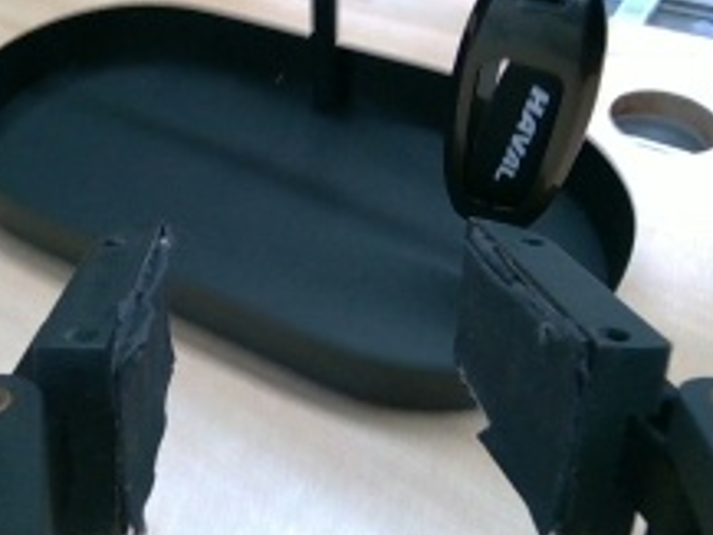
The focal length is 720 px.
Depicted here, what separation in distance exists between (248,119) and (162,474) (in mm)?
183

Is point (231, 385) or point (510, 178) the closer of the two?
point (510, 178)

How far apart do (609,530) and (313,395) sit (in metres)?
0.17

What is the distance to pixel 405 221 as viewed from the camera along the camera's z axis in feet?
0.99

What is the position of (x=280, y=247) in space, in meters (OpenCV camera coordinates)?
(-0.031, -0.008, 0.291)

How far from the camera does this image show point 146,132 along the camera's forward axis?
0.34 metres

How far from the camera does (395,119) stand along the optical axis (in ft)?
1.13

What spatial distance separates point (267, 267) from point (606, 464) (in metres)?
0.22

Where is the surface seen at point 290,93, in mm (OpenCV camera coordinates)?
(-34, -88, 358)

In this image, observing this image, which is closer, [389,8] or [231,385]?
[231,385]

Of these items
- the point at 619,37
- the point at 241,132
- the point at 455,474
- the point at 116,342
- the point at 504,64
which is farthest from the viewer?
the point at 619,37

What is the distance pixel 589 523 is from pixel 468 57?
0.16 meters

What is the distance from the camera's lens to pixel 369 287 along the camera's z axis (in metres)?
0.28

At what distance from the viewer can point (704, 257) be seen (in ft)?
0.99

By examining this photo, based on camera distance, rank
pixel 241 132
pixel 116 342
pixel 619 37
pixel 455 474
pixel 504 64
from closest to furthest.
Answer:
pixel 116 342
pixel 504 64
pixel 455 474
pixel 241 132
pixel 619 37

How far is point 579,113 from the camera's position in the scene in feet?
0.71

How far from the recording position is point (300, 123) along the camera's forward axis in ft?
1.12

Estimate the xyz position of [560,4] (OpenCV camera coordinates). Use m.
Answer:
(0.057, -0.074, 0.207)

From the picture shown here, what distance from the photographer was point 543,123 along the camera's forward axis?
21.6 cm

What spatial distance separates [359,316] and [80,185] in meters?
0.14

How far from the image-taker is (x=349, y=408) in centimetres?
24.7

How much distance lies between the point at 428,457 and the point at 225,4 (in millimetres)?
307

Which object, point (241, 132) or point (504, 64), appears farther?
point (241, 132)
